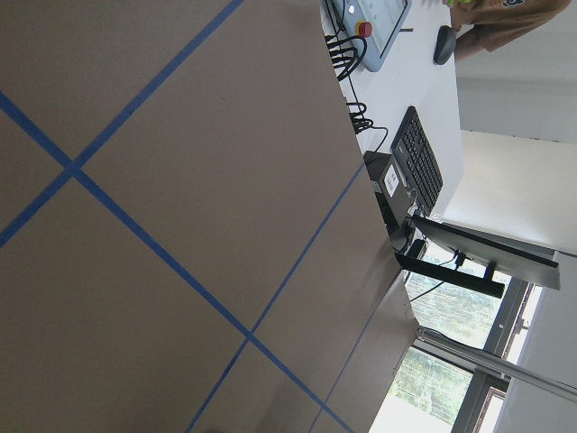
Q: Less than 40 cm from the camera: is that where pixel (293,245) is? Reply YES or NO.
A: NO
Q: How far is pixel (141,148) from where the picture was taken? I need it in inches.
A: 17.4 in
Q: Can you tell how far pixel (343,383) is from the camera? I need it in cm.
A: 101.7 cm
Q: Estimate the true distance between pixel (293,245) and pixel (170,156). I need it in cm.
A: 29.4 cm
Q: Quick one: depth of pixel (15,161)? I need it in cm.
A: 35.5 cm
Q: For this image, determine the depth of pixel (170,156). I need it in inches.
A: 18.7 in
